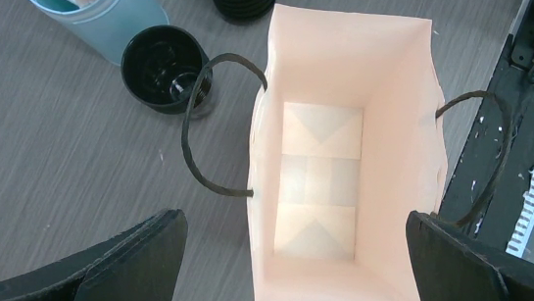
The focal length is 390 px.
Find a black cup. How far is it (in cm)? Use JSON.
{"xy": [164, 59], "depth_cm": 45.0}
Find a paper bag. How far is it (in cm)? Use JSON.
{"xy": [349, 155], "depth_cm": 52.7}
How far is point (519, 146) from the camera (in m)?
0.53
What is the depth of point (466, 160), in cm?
53.0
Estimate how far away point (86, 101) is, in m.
0.53
